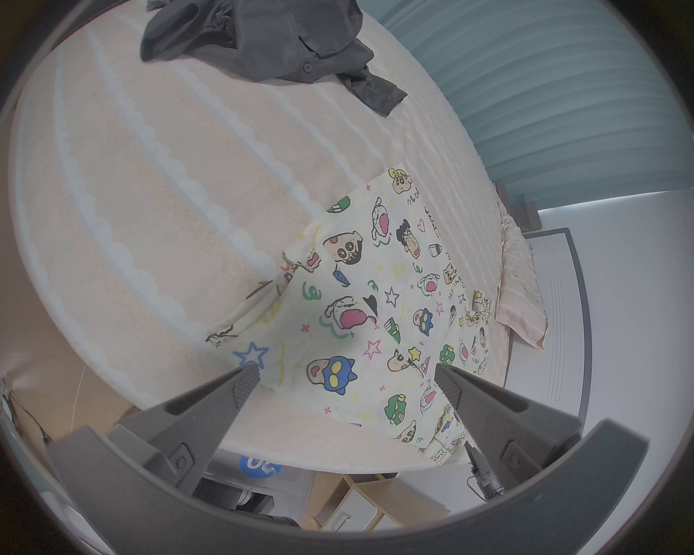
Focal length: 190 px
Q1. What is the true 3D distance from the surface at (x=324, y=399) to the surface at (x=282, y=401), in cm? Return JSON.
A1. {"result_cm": 4.2}

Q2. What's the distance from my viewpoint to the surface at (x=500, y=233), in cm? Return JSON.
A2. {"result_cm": 74.9}

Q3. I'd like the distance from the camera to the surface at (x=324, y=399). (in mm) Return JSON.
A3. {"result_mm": 165}

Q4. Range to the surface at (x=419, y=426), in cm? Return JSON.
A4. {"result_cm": 24.8}

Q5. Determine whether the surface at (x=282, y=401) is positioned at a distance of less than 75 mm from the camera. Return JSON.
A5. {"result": false}

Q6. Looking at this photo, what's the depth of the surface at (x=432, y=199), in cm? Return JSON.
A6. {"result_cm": 33.7}

